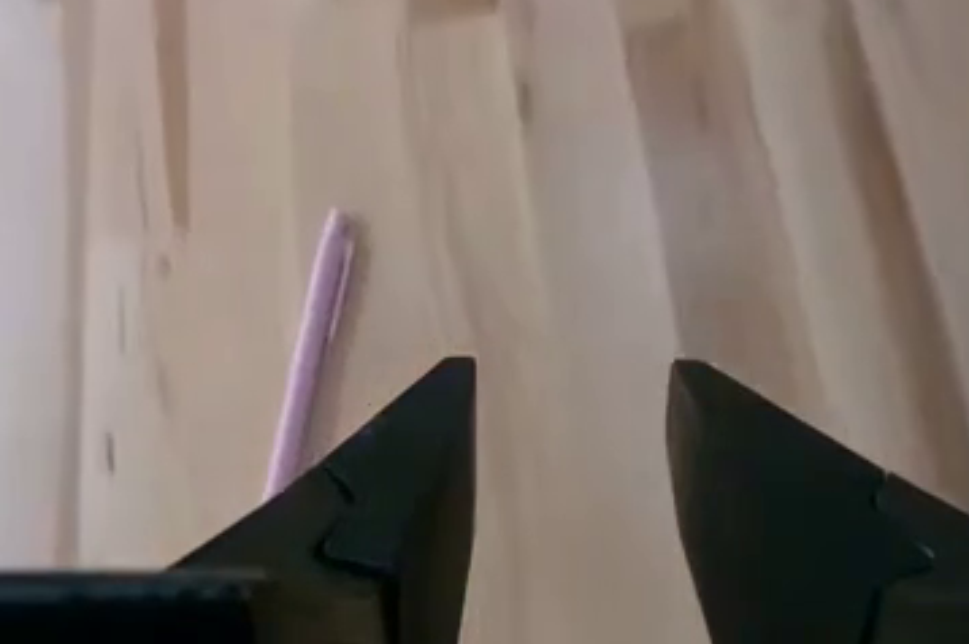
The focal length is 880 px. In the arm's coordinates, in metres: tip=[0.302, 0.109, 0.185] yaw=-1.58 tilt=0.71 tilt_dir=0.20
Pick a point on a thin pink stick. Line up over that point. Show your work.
Thin pink stick: pixel (307, 336)
Going straight down, the gripper lands at: (641, 501)
Gap right in the picture ≈ -0.116 m
Gap up in the picture ≈ 0.058 m
Picture right, in the arm's axes = (cos(yaw), sin(yaw)) = (cos(-1.58), sin(-1.58)) = (-0.009, -1.000)
Picture up, in the arm's axes = (-sin(yaw), cos(yaw)) = (1.000, -0.009)
Move = gap right × picture right + gap up × picture up = -0.116 × (-0.009, -1.000) + 0.058 × (1.000, -0.009) = (0.059, 0.115) m
New position = tip + move = (0.302, 0.109) + (0.059, 0.115) = (0.361, 0.224) m
Distance to move = √(0.059² + 0.115²) = 0.129 m
Already lined up (within 0.02 m)? 0.129 ≥ 0.02, so no
